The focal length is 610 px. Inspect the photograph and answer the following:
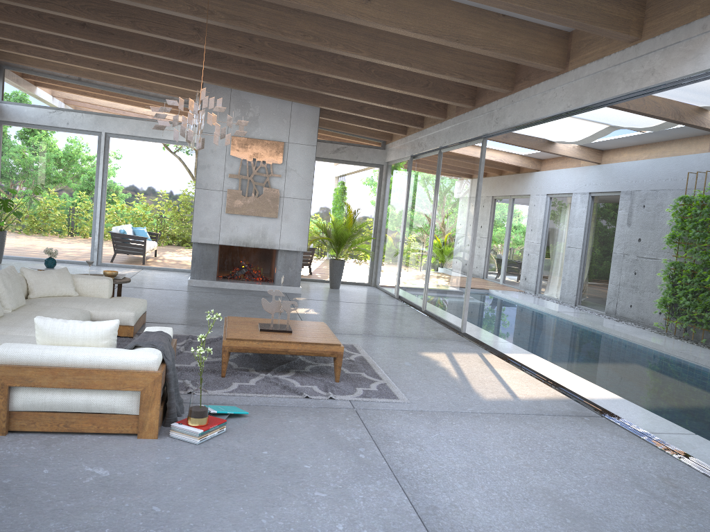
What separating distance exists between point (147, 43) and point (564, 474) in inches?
306

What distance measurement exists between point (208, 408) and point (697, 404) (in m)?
4.96

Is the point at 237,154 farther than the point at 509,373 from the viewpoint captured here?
Yes

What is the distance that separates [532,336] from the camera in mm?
9358

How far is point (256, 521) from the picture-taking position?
9.50ft

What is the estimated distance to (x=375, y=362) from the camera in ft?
20.8

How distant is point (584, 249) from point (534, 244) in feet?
7.13

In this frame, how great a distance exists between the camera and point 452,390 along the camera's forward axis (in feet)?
18.3

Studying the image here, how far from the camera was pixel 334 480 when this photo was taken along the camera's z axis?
3436 millimetres

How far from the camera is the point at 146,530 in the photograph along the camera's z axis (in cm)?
273

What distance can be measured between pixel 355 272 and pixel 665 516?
1041 centimetres

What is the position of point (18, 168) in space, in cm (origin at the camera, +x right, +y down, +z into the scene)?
(-661, -191, 1207)

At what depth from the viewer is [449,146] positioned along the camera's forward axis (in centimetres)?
969

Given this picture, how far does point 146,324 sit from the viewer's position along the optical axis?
23.5 ft

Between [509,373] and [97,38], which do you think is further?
[97,38]

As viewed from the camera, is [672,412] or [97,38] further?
[97,38]

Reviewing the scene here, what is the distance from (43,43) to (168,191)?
3834 millimetres

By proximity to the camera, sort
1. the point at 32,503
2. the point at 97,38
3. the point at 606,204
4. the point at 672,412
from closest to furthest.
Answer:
the point at 32,503
the point at 672,412
the point at 97,38
the point at 606,204

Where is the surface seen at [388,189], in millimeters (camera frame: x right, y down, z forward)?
(719, -1638, 13145)

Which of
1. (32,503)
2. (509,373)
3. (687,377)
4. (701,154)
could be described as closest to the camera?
(32,503)

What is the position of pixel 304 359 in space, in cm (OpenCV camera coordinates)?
(-50, 94, 617)

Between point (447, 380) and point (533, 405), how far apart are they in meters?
0.88

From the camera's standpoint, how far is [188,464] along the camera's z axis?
346 centimetres
